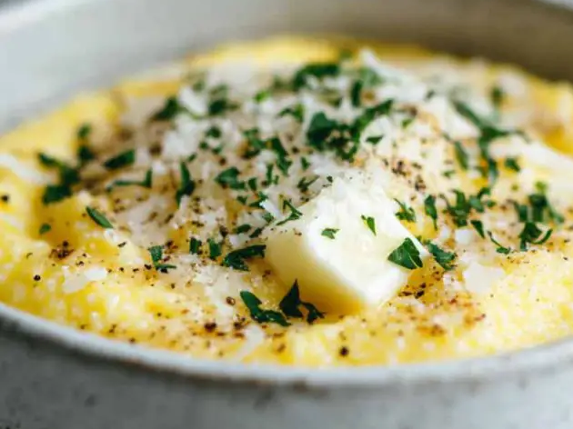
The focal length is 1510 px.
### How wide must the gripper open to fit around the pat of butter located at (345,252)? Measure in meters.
About 0.025 m.

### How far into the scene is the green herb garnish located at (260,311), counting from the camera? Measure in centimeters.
Maybe 29.2 cm.

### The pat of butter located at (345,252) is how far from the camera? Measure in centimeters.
Somewhere near 29.8 cm.

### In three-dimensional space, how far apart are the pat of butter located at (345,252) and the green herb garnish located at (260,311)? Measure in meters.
Just about 0.021 m.

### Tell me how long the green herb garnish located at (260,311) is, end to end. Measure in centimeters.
I'd say 1.1 cm.

